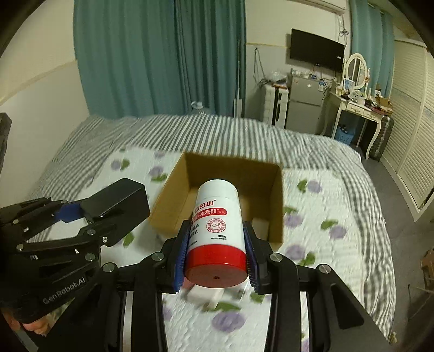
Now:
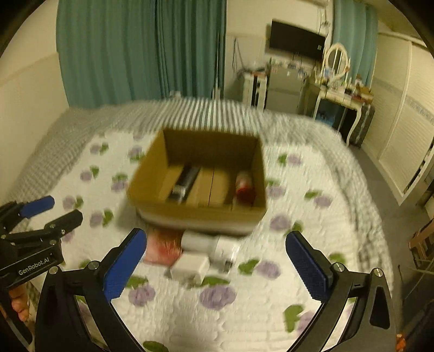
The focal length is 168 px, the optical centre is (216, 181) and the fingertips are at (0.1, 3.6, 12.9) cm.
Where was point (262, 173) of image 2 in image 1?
[281, 200]
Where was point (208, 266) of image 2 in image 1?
[223, 293]
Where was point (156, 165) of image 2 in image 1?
[177, 189]
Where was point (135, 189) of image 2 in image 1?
[156, 213]
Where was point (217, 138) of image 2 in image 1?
[239, 165]
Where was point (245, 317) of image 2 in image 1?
[251, 341]
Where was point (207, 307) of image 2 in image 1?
[217, 330]
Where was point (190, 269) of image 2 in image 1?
[205, 297]
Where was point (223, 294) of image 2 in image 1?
[234, 319]
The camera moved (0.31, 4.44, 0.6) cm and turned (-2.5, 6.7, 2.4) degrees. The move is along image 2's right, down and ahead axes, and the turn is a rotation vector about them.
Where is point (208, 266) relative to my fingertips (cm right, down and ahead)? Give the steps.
In image 1: (223, 293)
Lens distortion: too large to triangulate
Estimated depth ≈ 25.3 cm
Right of the camera ≈ -1.3 cm
Down from the camera ≈ 14.1 cm
Offset = (right, down, depth) - fingertips = (-1.3, 14.1, 25.3) - (0.1, 3.6, 12.9) = (-1.4, 10.5, 12.4) cm
Is that point where the fingertips would close? no
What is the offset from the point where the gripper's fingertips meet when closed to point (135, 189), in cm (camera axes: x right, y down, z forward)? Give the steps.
In image 1: (156, 213)
Lens distortion: too large to triangulate
Estimated depth ≈ 25.9 cm
Right of the camera ≈ -13.7 cm
Down from the camera ≈ 1.2 cm
Offset = (right, down, depth) - fingertips = (-13.7, 1.2, 25.9) - (0.1, 3.6, 12.9) = (-13.8, -2.4, 13.0) cm
Is that point where the fingertips would close? no
